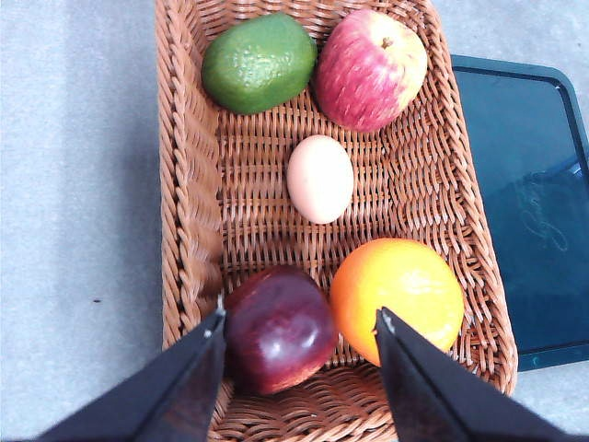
Prompt: For someone standing behind the camera and facing the same way, is the red-yellow apple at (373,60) to their left or right of the green fruit at (259,64)?
Response: Right

Prompt: If someone viewed this photo upside down, would the tan egg at (319,172) look higher than the red-yellow apple to them?
Response: Yes

Prompt: Pulling a string tight with the green fruit at (259,64) as the anchor and the red-yellow apple as the far end, which way does it stretch in the image, left or right?
Response: Right

